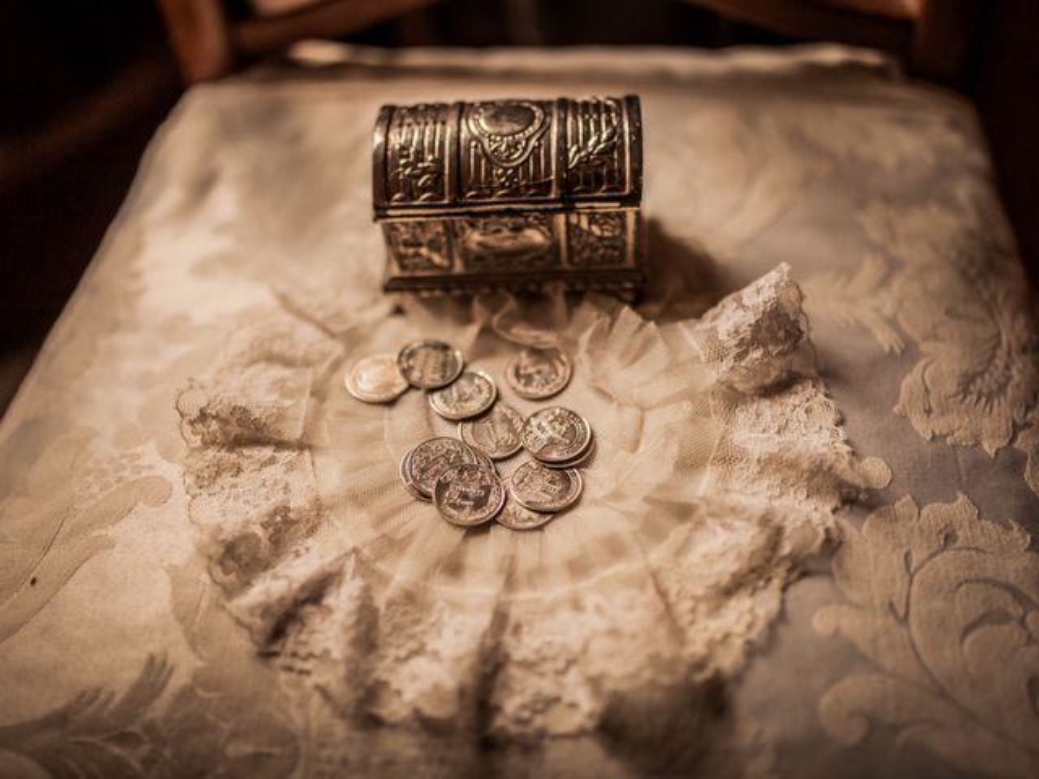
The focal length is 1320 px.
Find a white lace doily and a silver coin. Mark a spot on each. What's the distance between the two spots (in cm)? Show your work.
White lace doily: pixel (491, 588), depth ≈ 30.3 cm
Silver coin: pixel (432, 463), depth ≈ 32.5 cm
Difference in the image plane ≈ 3.1 cm
Depth difference = 32.5 − 30.3 = 2.2 cm
Total distance = √(difference in the image plane² + depth difference²) = √(3.1² + 2.2²) = 3.8 cm
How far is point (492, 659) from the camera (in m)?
0.29
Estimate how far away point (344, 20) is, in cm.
43.3
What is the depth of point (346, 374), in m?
0.34
